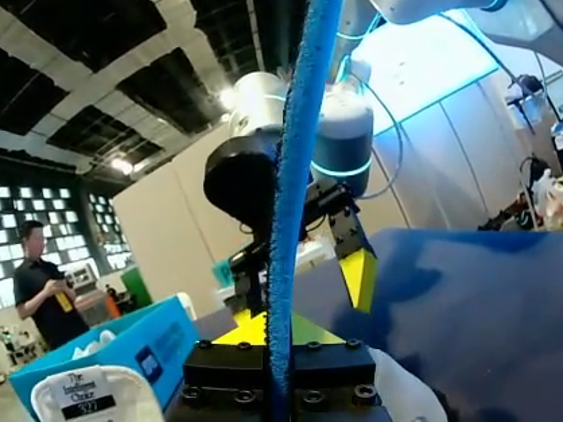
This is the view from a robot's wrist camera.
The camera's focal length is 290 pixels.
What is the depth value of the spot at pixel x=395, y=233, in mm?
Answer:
827 mm
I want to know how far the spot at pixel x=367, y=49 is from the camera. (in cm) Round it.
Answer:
167 cm
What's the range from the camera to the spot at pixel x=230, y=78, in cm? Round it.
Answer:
578 cm
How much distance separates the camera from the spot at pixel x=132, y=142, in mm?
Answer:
6282 mm
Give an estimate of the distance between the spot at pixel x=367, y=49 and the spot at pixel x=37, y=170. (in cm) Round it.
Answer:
758 cm
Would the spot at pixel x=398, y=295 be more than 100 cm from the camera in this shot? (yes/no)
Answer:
no
